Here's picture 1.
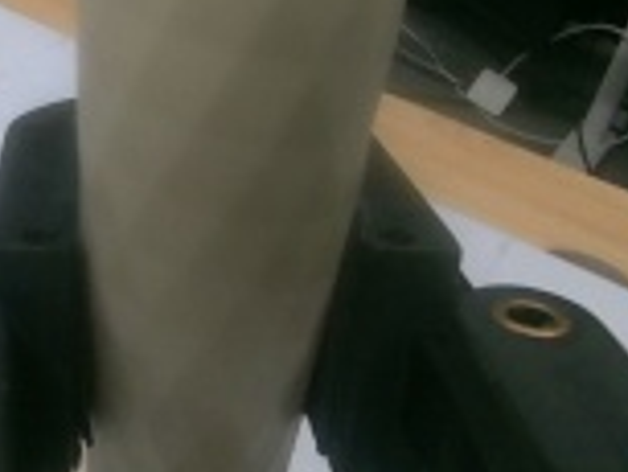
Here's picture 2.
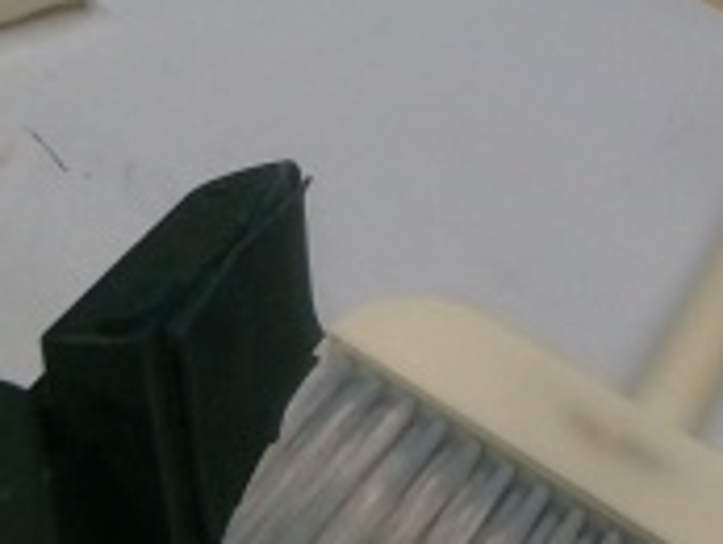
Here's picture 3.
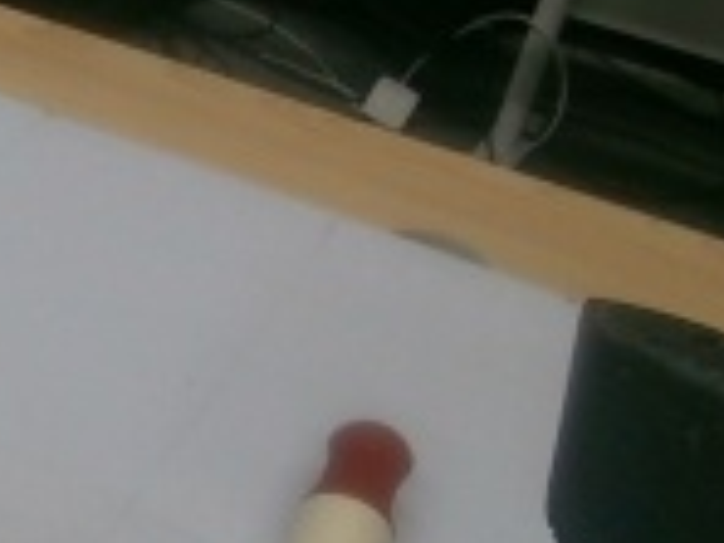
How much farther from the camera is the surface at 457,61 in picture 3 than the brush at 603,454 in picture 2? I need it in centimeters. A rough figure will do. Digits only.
156
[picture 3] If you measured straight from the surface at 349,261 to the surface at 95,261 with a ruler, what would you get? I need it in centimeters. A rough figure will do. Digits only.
8
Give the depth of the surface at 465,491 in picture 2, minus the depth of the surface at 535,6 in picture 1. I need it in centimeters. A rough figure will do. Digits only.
-151
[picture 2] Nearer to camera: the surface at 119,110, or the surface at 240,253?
surface at 240,253
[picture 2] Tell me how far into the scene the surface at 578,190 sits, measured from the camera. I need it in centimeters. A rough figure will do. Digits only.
31
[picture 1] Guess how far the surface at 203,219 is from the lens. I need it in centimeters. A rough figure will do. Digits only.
7
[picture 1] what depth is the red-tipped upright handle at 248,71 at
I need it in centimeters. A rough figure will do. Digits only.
6
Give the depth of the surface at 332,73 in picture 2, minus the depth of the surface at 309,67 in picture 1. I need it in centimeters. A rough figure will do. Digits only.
28
